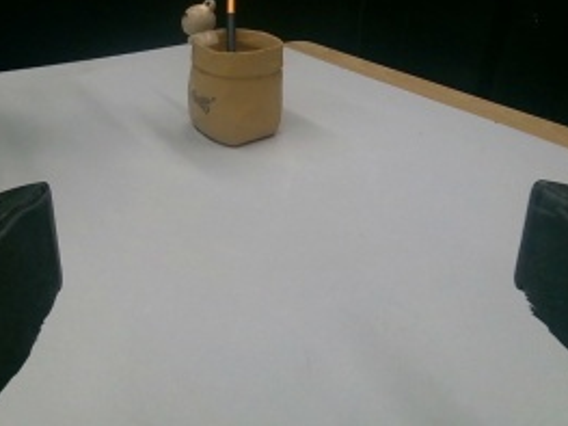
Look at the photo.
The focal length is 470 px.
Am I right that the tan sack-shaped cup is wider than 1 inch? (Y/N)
Y
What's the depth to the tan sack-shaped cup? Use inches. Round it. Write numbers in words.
fourteen inches
